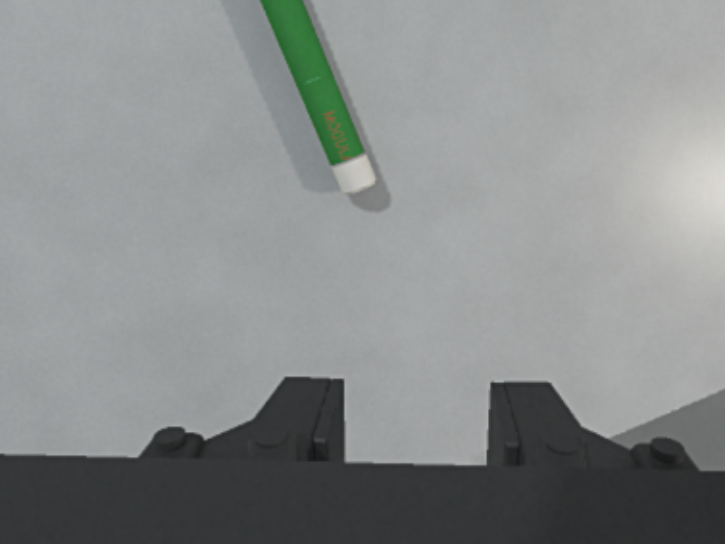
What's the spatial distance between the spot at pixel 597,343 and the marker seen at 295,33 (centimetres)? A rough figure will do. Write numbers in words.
sixteen centimetres

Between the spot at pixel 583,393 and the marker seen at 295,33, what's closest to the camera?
the marker seen at 295,33

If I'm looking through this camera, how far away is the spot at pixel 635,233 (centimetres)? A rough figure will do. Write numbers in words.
twenty-three centimetres

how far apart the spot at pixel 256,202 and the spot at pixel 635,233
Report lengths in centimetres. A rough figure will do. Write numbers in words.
fourteen centimetres

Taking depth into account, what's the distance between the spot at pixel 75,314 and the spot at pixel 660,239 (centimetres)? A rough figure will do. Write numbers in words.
twenty-one centimetres

